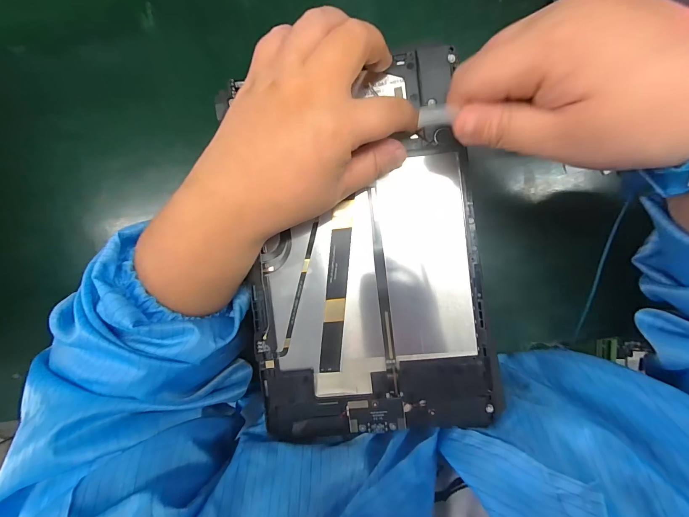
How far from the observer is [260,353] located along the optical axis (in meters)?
0.213

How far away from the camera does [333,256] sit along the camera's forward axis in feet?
0.690

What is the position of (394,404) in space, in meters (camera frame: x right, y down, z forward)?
(0.032, 0.094, 0.207)

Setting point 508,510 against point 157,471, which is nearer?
point 508,510

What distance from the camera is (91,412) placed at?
179mm

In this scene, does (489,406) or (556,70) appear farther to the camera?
(489,406)

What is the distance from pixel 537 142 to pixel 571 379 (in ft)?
0.632

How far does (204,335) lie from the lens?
0.183 meters

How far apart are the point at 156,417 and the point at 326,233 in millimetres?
165

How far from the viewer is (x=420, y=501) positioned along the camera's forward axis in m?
0.172

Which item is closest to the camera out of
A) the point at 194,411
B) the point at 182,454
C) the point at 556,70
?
the point at 556,70

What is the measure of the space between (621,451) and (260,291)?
0.730ft

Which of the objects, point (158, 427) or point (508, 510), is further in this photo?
point (158, 427)

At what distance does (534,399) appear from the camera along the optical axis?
21.5cm

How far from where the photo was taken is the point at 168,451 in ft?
0.631

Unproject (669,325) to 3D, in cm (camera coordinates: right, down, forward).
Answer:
(21.0, 4.3, 20.8)

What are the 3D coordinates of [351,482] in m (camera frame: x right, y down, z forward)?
(0.004, 0.124, 0.179)

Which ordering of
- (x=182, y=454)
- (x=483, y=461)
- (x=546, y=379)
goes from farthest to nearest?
(x=546, y=379)
(x=182, y=454)
(x=483, y=461)

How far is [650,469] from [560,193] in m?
0.196

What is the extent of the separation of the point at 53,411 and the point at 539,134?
28.0 centimetres

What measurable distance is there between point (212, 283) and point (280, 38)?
139mm

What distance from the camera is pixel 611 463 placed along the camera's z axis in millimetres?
170

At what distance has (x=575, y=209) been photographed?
27.0 centimetres
